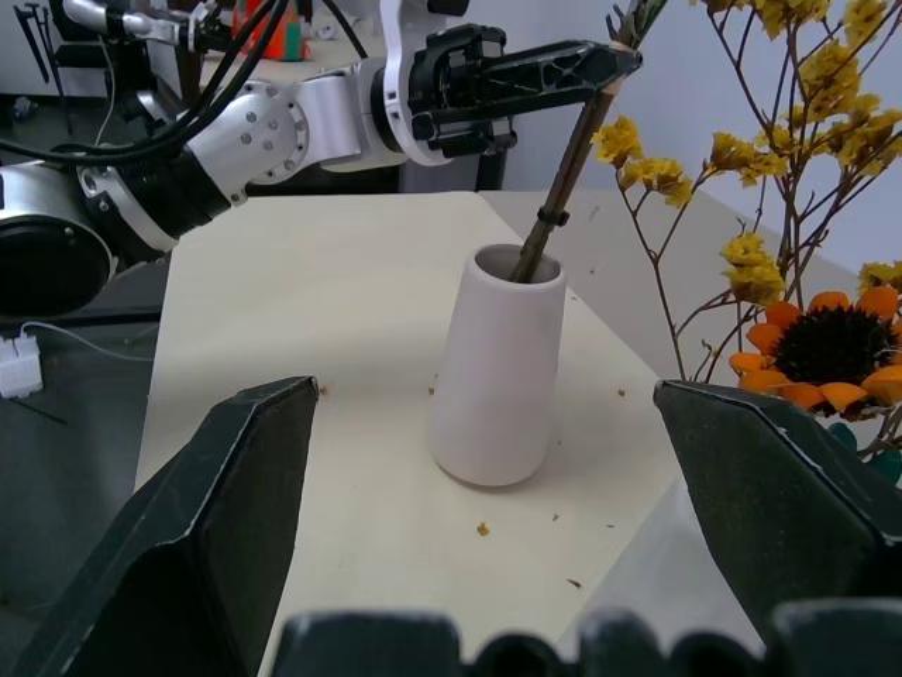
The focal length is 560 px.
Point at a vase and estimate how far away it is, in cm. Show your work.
Pixel: (489, 416)
Opposite edges: (481, 485), (515, 246)
Span in pixels = √((515 - 481)² + (485 - 246)²) = 241 px
True span ≈ 14.6 cm
Depth = focal length · true span / span in pixels = 560 · 14.6 / 241 = 33.9 cm
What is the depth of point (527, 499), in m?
0.352
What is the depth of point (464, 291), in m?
0.304
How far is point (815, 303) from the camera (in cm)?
15.4
